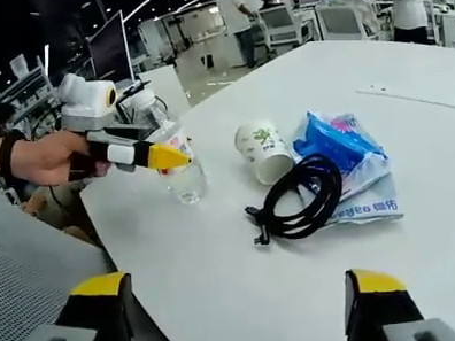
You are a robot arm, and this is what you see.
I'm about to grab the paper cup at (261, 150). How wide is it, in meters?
I'd say 0.06 meters.
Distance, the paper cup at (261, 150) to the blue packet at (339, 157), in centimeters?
About 10 centimeters apart.
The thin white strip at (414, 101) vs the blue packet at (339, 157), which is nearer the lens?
The blue packet is the nearer one.
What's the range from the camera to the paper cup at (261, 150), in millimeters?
311 millimeters from the camera.
